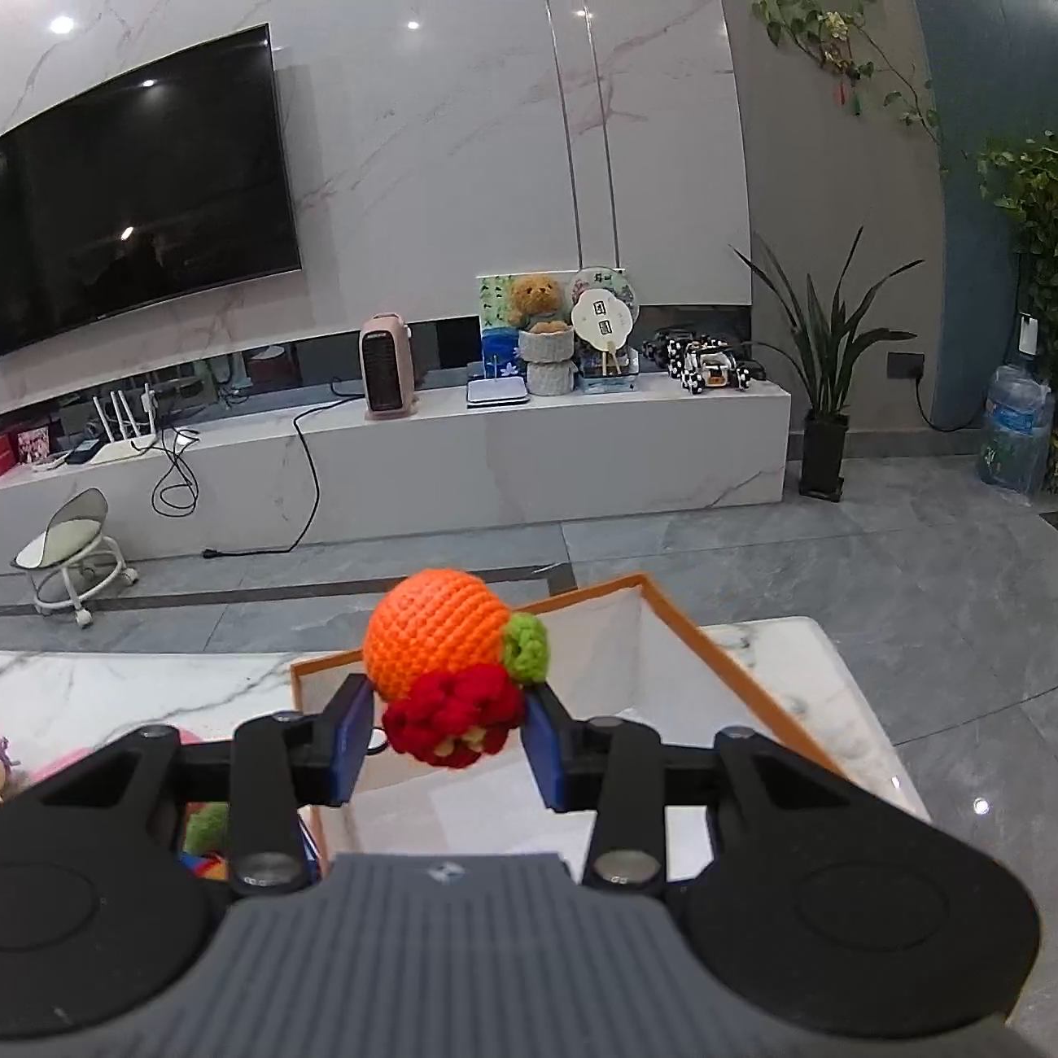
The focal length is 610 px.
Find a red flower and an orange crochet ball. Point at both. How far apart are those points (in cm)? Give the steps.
Red flower: at (452, 718), depth ≈ 12.0 cm
Orange crochet ball: at (439, 622), depth ≈ 13.5 cm
Difference in the image plane ≈ 1.8 cm
Depth difference = 13.5 − 12.0 = 1.5 cm
Distance = √(difference in the image plane² + depth difference²) = √(1.8² + 1.5²) = 2.3 cm
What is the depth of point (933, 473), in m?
1.516
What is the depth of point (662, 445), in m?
1.418
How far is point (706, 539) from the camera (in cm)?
136.9
